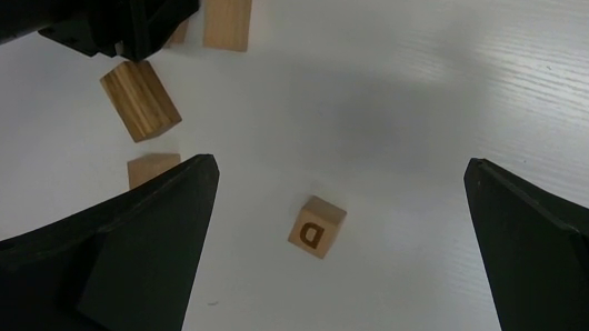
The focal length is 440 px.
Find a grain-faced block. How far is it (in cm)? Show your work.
Location: (319, 221)
Opposite edges: (305, 250), (329, 203)
Apparent size = √((329 − 305)² + (250 − 203)²) = 53 px
Physical size ≈ 3.8 cm
Depth = focal length × physical size / apparent size = 440 × 3.8 / 53 = 31.5 cm
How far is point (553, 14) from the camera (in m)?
0.288
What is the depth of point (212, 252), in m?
0.371
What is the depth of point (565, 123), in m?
0.293
